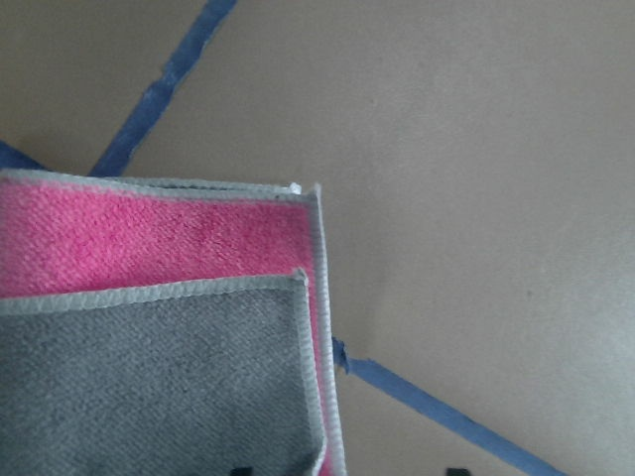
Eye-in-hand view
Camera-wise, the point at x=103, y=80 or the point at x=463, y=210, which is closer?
The point at x=103, y=80
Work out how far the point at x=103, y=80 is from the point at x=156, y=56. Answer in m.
0.025m
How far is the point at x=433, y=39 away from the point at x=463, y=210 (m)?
0.091m
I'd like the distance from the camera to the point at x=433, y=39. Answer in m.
0.241m
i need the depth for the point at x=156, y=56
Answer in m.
0.200m
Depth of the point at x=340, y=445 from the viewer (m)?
0.216m
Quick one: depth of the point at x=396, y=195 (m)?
0.232m
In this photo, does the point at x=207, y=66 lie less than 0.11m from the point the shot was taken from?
No
